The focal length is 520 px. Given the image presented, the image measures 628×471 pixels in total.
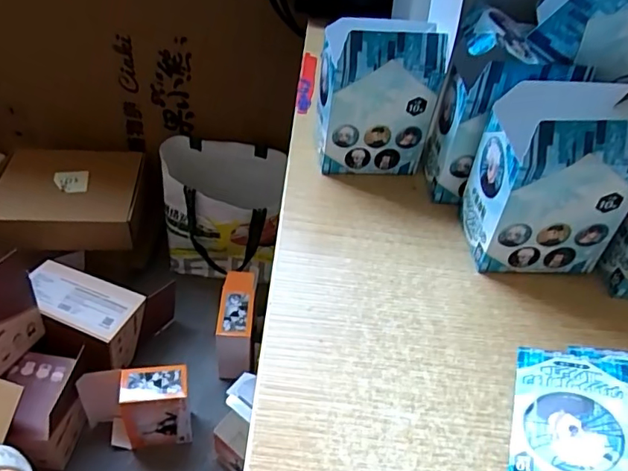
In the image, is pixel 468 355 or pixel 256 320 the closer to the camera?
pixel 468 355

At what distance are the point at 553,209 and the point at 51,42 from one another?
54.58 inches

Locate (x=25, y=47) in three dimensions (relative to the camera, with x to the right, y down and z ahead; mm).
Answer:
(-777, -507, 1377)

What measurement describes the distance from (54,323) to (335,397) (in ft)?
2.994

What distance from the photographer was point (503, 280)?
0.435 metres

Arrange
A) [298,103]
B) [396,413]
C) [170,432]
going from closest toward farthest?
1. [396,413]
2. [298,103]
3. [170,432]

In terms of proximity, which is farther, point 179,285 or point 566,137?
point 179,285

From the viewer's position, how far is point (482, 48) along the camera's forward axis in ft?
1.329

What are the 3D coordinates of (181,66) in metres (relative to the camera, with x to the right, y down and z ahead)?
(-0.320, -0.406, 1.246)

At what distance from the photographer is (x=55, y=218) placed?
3.757 feet

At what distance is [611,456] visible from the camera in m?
0.311

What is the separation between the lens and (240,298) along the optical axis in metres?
1.126

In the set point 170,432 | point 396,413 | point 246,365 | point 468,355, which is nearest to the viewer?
point 396,413

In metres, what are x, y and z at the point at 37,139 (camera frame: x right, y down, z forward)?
(-0.828, -0.287, 1.528)

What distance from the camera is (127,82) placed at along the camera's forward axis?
1.335m

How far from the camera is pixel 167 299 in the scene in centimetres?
125.3

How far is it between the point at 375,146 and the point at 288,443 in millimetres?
283

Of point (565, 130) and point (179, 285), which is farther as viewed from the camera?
point (179, 285)

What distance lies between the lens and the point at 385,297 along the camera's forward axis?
1.339 feet

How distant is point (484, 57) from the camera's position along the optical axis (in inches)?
15.78

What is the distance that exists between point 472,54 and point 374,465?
306 mm

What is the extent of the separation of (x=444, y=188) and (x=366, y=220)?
0.078m

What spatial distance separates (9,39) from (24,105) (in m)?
0.181
